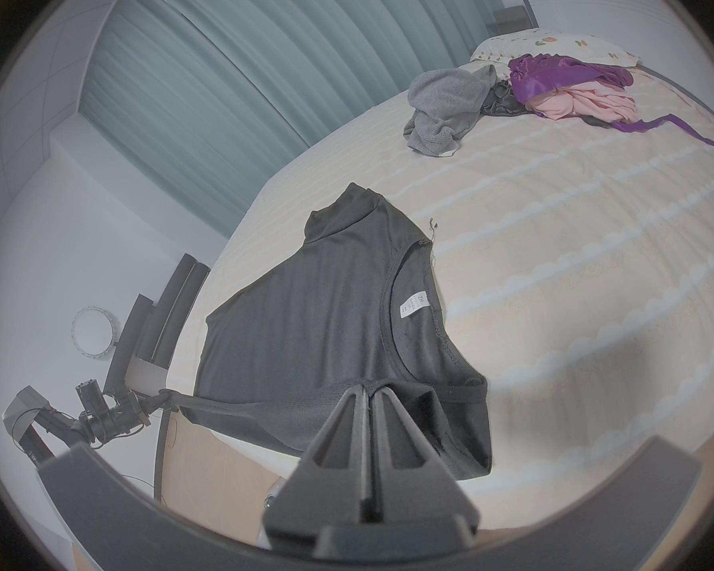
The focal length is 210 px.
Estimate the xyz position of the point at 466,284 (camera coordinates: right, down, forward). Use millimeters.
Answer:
(112, 0, 195)

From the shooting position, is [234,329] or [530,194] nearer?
[530,194]

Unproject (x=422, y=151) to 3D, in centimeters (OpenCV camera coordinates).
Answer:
(12.5, -25.7, 34.2)

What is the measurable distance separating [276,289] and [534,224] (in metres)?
0.421

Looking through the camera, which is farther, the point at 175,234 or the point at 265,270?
the point at 175,234

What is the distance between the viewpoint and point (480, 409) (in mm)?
126

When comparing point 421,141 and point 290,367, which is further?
point 421,141

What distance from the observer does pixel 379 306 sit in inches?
9.16

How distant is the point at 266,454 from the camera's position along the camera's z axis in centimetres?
21.7

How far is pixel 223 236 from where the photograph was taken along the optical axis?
7.882 feet

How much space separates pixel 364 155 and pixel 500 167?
398 mm

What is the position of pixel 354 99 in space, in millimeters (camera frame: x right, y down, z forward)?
(-26, -1257, 1104)

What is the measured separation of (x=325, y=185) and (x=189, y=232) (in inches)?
96.21

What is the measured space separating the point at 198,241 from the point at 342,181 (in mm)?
2489

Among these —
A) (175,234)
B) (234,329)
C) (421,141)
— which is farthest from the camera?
(175,234)

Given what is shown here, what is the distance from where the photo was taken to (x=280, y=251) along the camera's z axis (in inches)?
19.24

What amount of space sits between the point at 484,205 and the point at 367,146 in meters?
0.482

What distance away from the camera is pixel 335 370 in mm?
226

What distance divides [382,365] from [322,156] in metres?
0.900

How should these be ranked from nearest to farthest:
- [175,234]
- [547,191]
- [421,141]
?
1. [547,191]
2. [421,141]
3. [175,234]

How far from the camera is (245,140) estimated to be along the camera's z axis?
1.364 metres

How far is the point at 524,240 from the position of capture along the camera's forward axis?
6.92 inches

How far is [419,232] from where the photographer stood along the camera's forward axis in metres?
0.252
